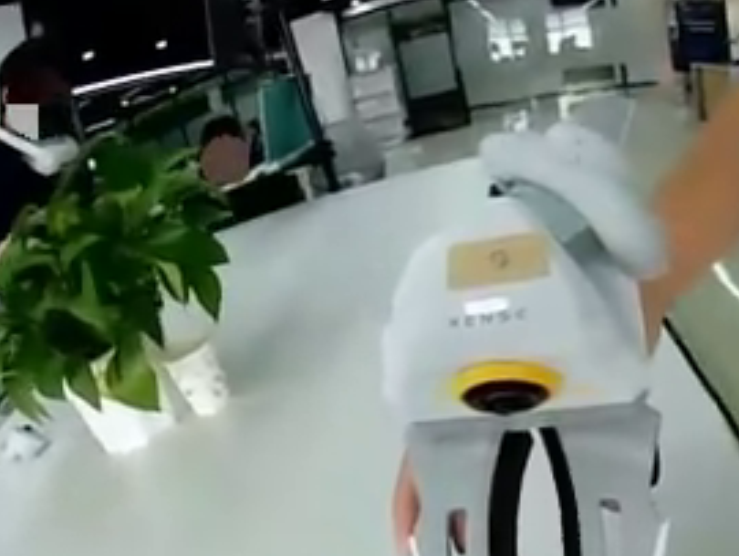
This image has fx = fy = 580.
Between pixel [472, 420] and pixel [658, 532], the one that comes first in depth is pixel [658, 532].
The depth of pixel [143, 346] is 57 centimeters.
By my estimate, pixel [521, 275] is 13 centimeters from the camera.
Measured from the camera, pixel [390, 228] is 119 centimeters away.
